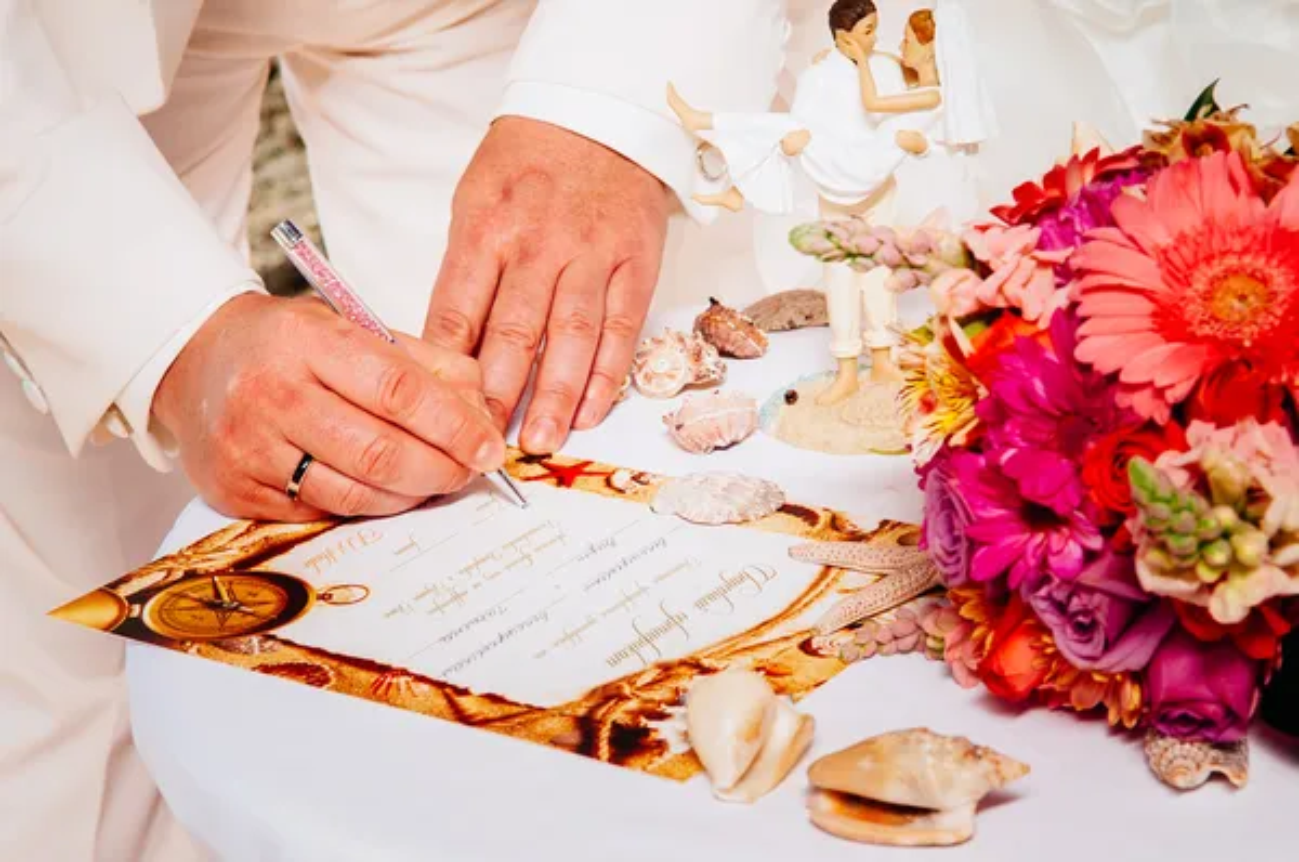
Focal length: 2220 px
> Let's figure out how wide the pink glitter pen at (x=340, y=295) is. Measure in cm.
1.2
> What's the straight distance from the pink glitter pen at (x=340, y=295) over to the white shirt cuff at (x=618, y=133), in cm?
20.6
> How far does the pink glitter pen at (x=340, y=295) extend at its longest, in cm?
15.8
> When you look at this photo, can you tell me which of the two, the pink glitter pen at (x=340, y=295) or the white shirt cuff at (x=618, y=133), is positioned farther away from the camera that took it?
white shirt cuff
